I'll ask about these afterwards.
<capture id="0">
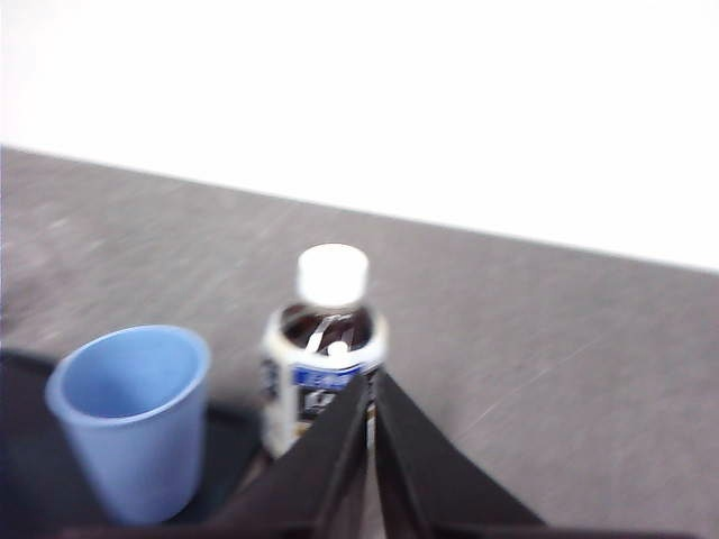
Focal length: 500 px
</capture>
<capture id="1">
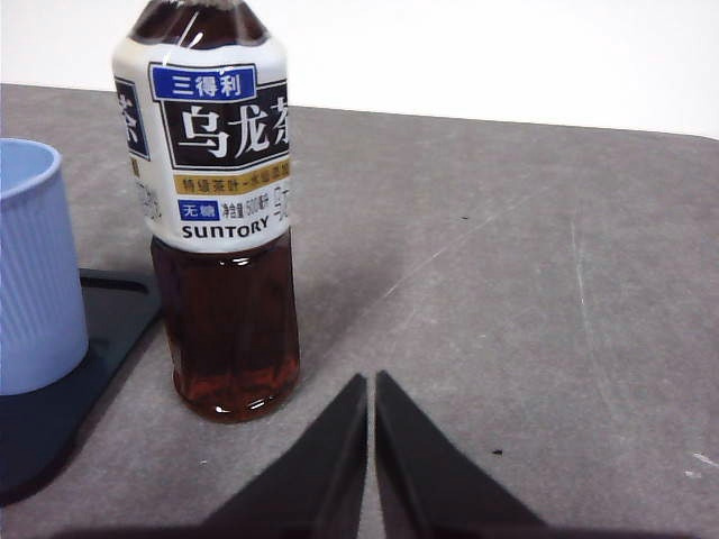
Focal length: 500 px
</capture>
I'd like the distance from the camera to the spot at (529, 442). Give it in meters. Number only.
0.249
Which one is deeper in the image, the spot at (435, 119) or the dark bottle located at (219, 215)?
spot at (435, 119)
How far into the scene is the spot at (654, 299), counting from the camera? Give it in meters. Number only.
0.358
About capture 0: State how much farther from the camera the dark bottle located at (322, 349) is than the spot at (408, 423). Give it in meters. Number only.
0.137
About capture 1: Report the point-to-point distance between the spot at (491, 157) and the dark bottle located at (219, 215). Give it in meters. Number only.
0.443
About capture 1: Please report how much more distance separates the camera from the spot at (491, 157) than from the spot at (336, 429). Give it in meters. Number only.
0.477
